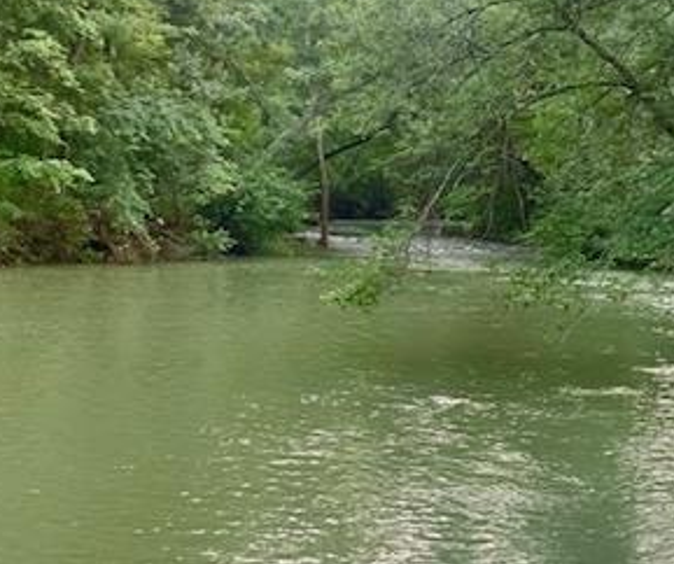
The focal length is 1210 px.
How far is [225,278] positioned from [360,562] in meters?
16.5

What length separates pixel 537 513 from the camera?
21.0 feet

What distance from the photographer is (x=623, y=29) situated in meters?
9.49

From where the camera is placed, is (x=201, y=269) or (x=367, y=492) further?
(x=201, y=269)

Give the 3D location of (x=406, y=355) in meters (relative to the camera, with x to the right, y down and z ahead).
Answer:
(0.71, 0.75, 12.20)

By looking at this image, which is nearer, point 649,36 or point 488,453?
point 488,453

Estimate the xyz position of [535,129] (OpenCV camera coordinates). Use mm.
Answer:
(1664, -1277, 10163)

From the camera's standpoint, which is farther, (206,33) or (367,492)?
(206,33)

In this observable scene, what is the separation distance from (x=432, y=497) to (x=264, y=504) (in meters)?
0.95

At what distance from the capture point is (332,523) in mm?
6169

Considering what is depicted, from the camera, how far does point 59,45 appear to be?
23.5 m

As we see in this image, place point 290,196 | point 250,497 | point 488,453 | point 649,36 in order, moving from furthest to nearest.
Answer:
1. point 290,196
2. point 649,36
3. point 488,453
4. point 250,497

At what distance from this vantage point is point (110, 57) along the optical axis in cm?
2614

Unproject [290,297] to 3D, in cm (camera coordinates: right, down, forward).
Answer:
(-70, 23, 1815)

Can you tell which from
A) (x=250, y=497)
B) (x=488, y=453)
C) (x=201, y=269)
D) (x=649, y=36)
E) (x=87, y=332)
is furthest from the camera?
(x=201, y=269)

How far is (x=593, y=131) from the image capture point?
979cm

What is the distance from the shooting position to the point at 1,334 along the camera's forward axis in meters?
13.0

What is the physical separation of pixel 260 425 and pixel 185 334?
5.06 meters

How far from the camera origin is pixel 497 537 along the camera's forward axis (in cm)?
595

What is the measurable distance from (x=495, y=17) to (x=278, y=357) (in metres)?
4.01

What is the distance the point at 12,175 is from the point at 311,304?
8.37 metres

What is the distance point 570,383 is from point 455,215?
1811mm

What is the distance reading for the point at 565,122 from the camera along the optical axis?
32.8ft
